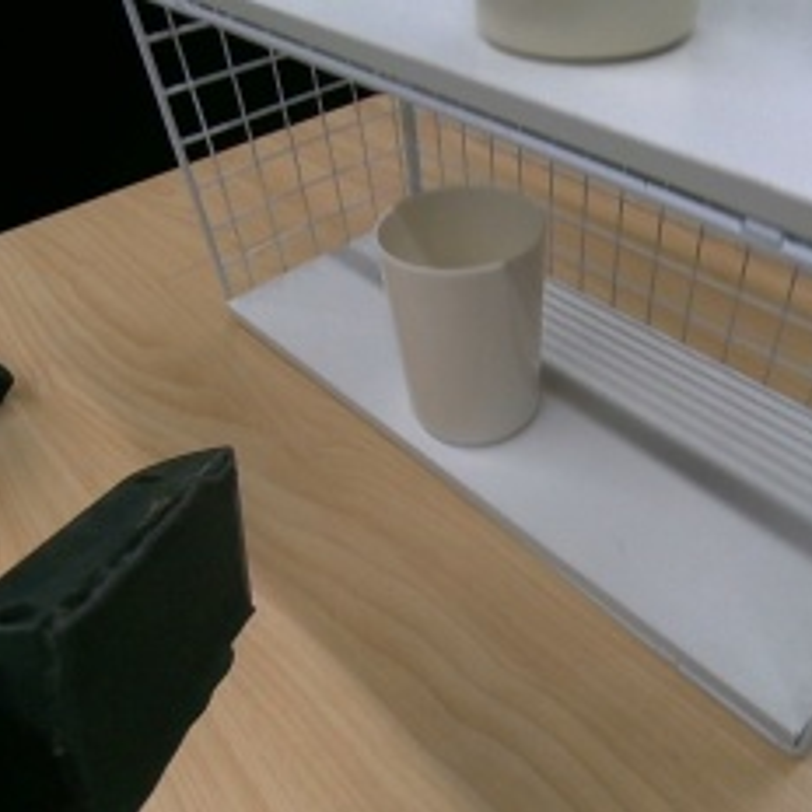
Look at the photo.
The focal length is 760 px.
Side to side, the width of the white paper cup at (460, 236) is about 6 centimetres.
The white paper cup at (460, 236) is at a depth of 35 centimetres.
In real life, the white paper cup at (460, 236) is about 12 centimetres long.
